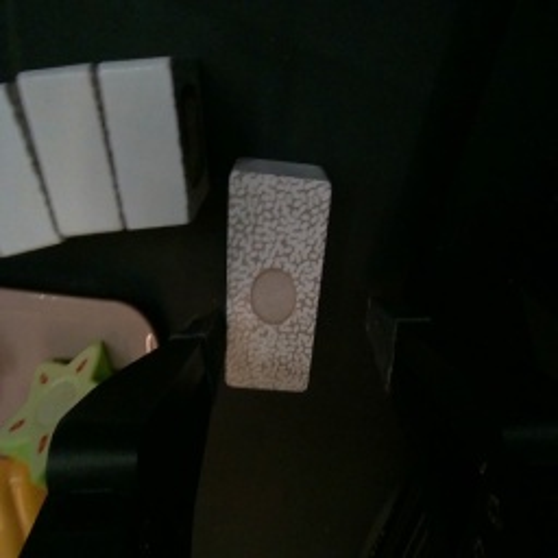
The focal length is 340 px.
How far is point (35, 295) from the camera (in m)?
0.16
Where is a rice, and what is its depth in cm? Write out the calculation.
Location: (277, 306)
Edge pixels: (230, 274), (319, 276)
Apparent span = √((319 - 230)² + (276 - 274)²) = 89 px
Physical span ≈ 3.5 cm
Depth = focal length · physical span / apparent span = 340 · 3.5 / 89 = 13.4 cm
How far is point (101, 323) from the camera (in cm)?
16.7
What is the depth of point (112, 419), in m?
0.07
